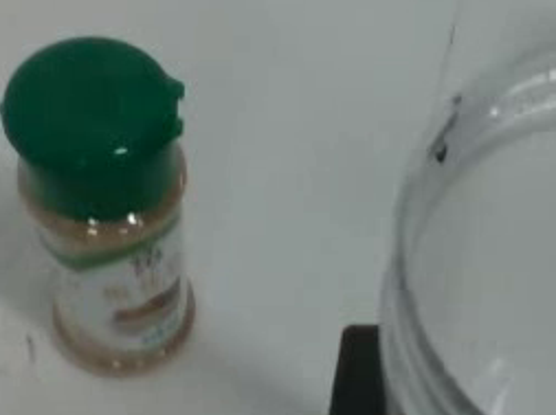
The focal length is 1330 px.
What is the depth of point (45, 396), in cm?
35.2
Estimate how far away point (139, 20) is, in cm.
42.3
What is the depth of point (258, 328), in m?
0.37
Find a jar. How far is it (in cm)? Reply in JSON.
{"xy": [93, 126], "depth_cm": 27.8}
